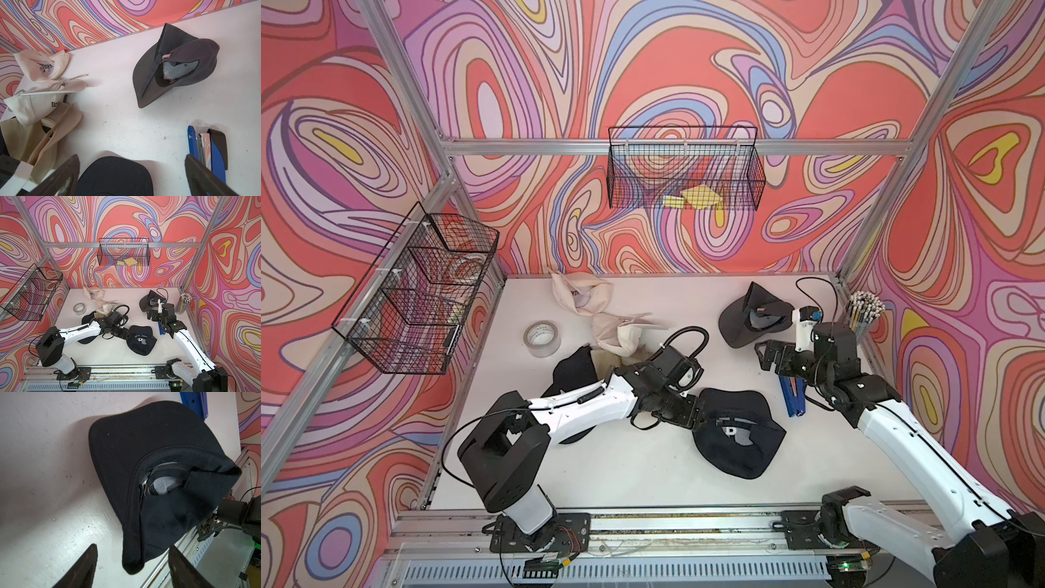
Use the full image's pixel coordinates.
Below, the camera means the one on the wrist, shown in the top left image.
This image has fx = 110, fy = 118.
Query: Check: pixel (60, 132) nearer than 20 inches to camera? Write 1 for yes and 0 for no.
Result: 1
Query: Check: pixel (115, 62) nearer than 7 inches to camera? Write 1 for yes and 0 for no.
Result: 0
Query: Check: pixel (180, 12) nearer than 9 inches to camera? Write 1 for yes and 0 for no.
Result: 0
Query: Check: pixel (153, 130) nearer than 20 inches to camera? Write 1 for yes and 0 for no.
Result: 1
